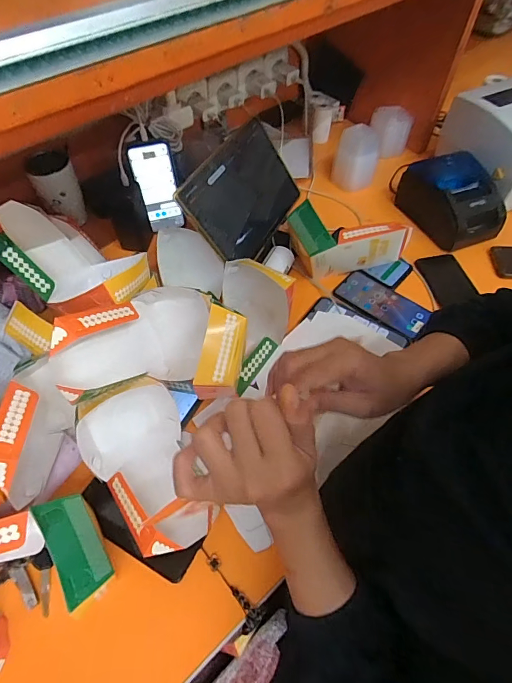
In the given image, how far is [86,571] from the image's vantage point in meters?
0.38

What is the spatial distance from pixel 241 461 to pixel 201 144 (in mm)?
876

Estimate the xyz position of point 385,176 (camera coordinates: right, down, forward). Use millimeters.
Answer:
(300, -383, 924)

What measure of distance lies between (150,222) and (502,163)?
0.68 m

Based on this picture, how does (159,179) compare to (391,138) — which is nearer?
(159,179)

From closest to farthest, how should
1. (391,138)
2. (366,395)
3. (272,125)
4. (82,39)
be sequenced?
(366,395)
(82,39)
(391,138)
(272,125)

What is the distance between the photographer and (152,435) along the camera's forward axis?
0.58m

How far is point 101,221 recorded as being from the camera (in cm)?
82.8

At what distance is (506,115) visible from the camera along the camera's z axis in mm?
728

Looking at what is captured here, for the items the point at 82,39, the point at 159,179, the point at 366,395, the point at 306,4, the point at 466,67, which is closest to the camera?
the point at 366,395

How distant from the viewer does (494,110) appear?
732 millimetres

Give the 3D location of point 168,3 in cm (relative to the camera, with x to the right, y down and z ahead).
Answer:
(-8.2, -31.7, 37.4)

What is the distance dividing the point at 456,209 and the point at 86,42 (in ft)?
2.14

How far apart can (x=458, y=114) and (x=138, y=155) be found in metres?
0.60

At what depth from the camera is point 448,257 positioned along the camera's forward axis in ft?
2.41

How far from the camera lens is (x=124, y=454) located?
563mm

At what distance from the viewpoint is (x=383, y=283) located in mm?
714

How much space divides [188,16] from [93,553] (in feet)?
1.76

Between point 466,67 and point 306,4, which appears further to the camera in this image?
point 466,67

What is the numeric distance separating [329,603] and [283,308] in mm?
487

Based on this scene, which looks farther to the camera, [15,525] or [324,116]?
[324,116]

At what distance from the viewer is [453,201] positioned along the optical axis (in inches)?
29.07

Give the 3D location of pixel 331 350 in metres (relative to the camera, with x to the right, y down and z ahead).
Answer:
(0.056, 0.006, 0.295)
